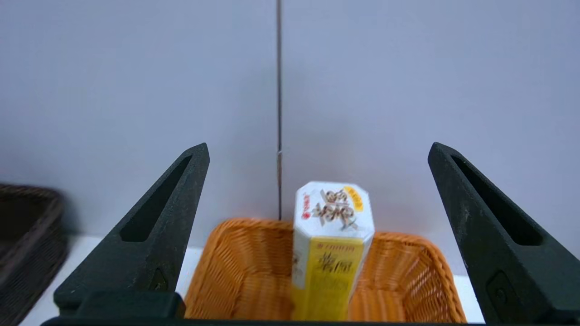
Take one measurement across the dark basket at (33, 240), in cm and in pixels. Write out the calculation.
Actual size ≈ 15.7 cm
Edges: (33, 187), (33, 304)
Size in the image = 304 − 187 = 117 px
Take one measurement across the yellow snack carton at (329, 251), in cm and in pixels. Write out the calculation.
Actual size ≈ 5.8 cm
Edges: (293, 250), (367, 253)
Size in the image = √((367 − 293)² + (253 − 250)²) = 74 px
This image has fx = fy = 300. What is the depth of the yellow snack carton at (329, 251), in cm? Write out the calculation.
Distance = focal length × actual size / size in the image = 300 × 5.8 / 74 = 23.5 cm
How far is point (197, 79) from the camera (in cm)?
29.2
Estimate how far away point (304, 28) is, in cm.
25.3
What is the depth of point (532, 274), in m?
0.064
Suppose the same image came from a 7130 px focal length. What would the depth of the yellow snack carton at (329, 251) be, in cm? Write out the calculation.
Distance = focal length × actual size / size in the image = 7130 × 5.8 / 74 = 558.8 cm
